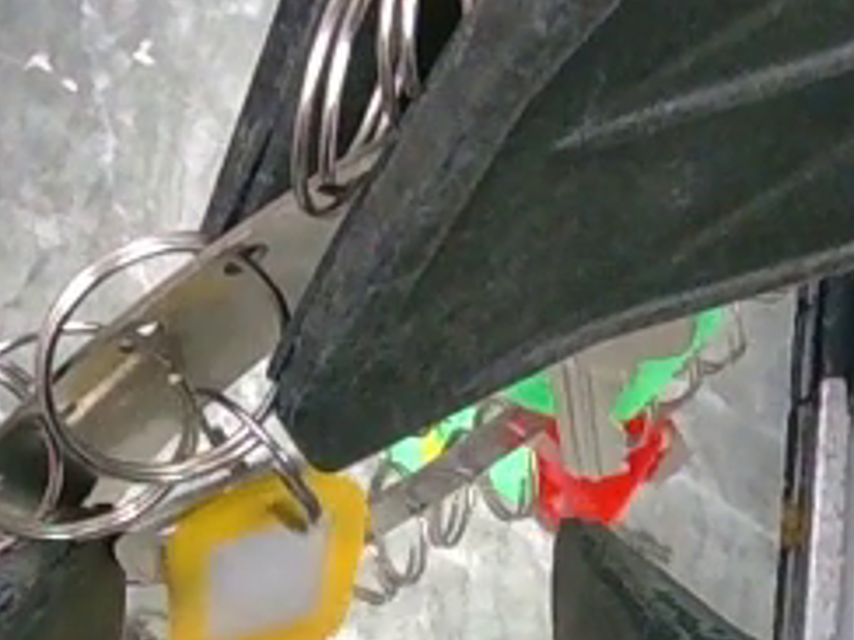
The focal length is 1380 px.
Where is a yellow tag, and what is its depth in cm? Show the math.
Position in the image: (260, 582)
Edges: (166, 585), (354, 573)
Size in the image = √((354 - 166)² + (585 - 573)²) = 188 px
Physical size ≈ 1.9 cm
Distance from the camera = focal length · physical size / size in the image = 1380 · 1.9 / 188 = 13.9 cm
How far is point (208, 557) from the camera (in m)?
0.134
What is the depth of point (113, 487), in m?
0.129
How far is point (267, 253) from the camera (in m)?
0.116
